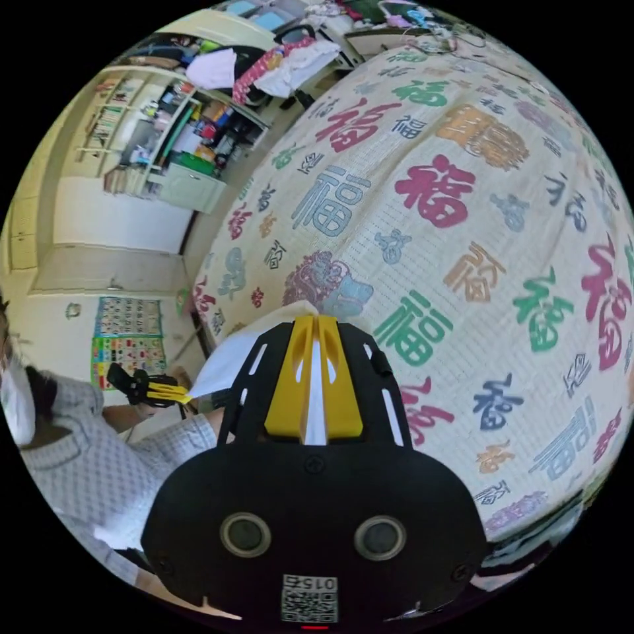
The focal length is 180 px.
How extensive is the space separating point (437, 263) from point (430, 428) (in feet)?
0.817

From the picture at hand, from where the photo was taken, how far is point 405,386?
257mm

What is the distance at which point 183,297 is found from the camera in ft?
5.294

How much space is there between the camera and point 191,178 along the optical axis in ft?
4.105

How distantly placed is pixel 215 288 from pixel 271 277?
0.985 feet

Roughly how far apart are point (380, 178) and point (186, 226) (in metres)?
2.890

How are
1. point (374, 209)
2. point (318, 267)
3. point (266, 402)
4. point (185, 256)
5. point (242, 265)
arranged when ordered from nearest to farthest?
1. point (266, 402)
2. point (374, 209)
3. point (318, 267)
4. point (242, 265)
5. point (185, 256)

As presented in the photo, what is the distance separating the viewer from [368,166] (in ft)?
0.890

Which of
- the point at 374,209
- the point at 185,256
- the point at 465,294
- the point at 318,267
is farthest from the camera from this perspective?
the point at 185,256

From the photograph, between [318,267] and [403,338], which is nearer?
[403,338]

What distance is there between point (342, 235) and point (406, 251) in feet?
0.394

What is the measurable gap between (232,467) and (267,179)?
614 mm

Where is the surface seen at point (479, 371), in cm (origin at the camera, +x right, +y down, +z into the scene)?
(22.2, 6.8, 19.4)

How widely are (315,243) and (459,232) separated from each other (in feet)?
0.844

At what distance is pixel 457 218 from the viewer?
20.3 centimetres

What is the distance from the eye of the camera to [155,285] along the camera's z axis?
1766 mm

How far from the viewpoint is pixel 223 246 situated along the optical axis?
55.9 centimetres

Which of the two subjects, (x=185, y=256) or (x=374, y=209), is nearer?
(x=374, y=209)

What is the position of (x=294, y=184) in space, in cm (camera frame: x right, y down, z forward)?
(-5.9, -33.2, 37.4)

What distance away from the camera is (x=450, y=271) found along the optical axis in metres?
0.218

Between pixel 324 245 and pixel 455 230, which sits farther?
pixel 324 245

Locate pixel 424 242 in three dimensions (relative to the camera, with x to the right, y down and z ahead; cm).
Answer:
(15.8, -11.8, 23.5)

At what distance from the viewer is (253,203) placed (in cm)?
46.7
